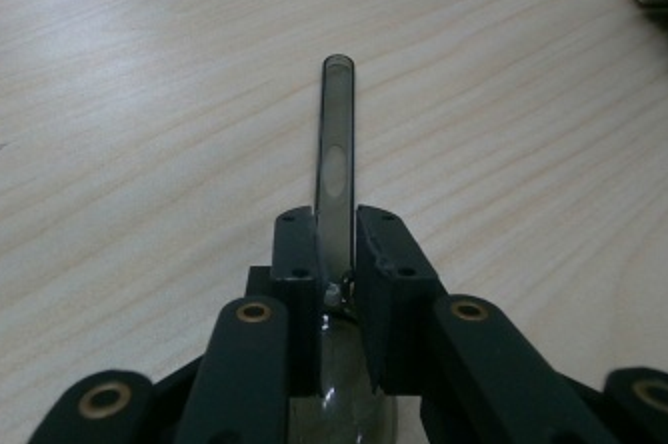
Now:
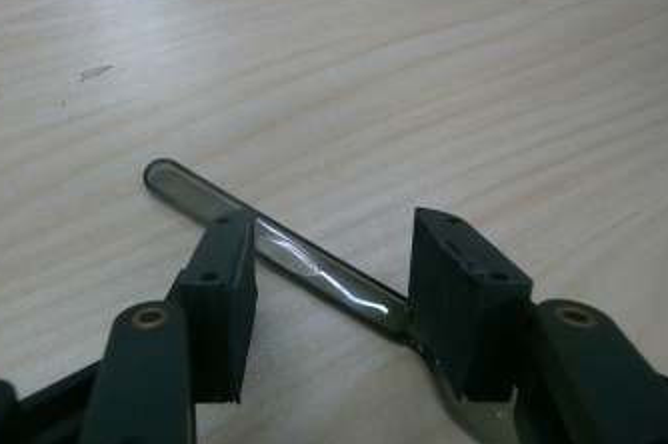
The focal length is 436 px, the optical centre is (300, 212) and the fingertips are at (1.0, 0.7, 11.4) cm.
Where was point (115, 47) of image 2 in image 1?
[10, 120]
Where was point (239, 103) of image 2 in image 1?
[147, 171]
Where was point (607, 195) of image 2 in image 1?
[550, 229]
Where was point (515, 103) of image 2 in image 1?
[446, 136]
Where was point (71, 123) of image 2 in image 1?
out of view
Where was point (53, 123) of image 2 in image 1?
out of view
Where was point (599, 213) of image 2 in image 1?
[543, 250]
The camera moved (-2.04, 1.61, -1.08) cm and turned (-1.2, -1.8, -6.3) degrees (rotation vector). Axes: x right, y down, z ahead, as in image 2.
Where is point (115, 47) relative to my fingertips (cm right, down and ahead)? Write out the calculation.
Match in image 1: (10, 120)
Lens distortion: small
Without the rotation = (10, 120) rotated by (1.2, 1.8, 6.3) degrees = (40, 82)
Shift in x = 40 - 115 = -75 px
Pixels from centre = 40 - 300 = -260 px
Depth = (focal length * move right - pixels from centre * move ahead) / shift = (436 * (-2.04) - (-260) * (-1.08)) / (-75) = (-889.44 - 280.8) / (-75) = -1170.24 / (-75) = 15.6 cm
Right of the camera = (x - centre x) * depth / focal length = (115 - 300) * 15.6 / 436 = -6.6 cm
Down from the camera = (y - centre y) * depth / focal length = (47 - 212) * 15.6 / 436 = -5.9 cm
From the fingertips = (right, down, depth) - fingertips = (-6.6, -5.9, 15.6) - (1.0, 0.7, 11.4) = (-7.6, -6.6, 4.2) cm
Between the fingers? no
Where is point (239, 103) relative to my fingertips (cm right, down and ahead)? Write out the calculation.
Match in image 1: (147, 171)
Lens distortion: small
Without the rotation = (147, 171) rotated by (1.2, 1.8, 6.3) degrees = (168, 147)
Shift in x = 168 - 239 = -71 px
Pixels from centre = 168 - 300 = -132 px
Depth = (focal length * move right - pixels from centre * move ahead) / shift = (436 * (-2.04) - (-132) * (-1.08)) / (-71) = (-889.44 - 142.56) / (-71) = -1032 / (-71) = 14.5 cm
Right of the camera = (x - centre x) * depth / focal length = (239 - 300) * 14.5 / 436 = -2.0 cm
Down from the camera = (y - centre y) * depth / focal length = (103 - 212) * 14.5 / 436 = -3.6 cm
From the fingertips = (right, down, depth) - fingertips = (-2.0, -3.6, 14.5) - (1.0, 0.7, 11.4) = (-3.0, -4.3, 3.1) cm
Between the fingers? no
